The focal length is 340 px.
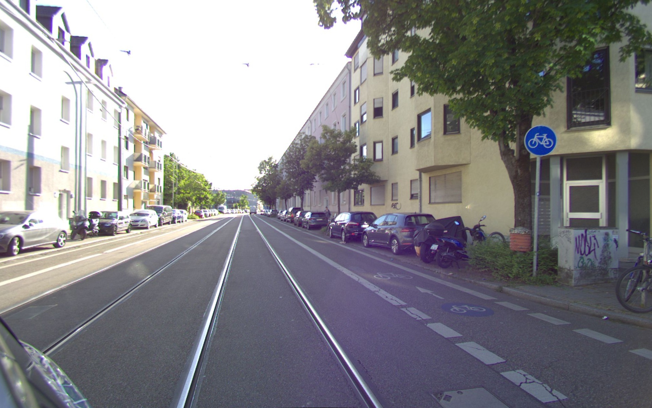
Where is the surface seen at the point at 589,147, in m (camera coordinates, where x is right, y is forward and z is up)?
(7.29, 9.19, 1.47)

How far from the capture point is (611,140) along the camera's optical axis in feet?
29.2

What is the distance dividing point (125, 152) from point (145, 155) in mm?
7066

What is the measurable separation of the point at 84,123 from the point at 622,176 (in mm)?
29264

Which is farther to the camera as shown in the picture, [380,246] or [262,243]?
[262,243]

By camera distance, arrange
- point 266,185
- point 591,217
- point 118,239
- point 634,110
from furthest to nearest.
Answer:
1. point 266,185
2. point 118,239
3. point 591,217
4. point 634,110

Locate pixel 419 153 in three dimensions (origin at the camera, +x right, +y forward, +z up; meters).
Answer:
(4.45, 15.38, 2.16)

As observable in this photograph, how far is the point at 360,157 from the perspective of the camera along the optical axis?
76.6ft

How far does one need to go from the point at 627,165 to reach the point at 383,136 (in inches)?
529

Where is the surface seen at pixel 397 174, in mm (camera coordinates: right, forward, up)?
(4479, 19736, 1617)

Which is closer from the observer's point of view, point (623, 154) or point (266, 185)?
point (623, 154)

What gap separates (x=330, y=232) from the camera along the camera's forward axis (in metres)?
19.1

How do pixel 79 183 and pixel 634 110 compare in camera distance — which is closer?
pixel 634 110

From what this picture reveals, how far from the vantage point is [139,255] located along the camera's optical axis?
38.3ft

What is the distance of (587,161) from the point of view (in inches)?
439

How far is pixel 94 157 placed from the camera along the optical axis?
2540 cm

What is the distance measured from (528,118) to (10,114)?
21.6 metres

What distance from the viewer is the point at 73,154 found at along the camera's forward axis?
2249cm

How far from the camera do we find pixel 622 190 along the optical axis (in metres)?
10.4

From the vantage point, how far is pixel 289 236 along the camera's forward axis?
20607 millimetres

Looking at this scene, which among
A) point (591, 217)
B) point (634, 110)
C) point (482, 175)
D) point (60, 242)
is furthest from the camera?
point (60, 242)

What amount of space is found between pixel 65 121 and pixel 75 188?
13.9 ft

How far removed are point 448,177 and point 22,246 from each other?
54.2 ft
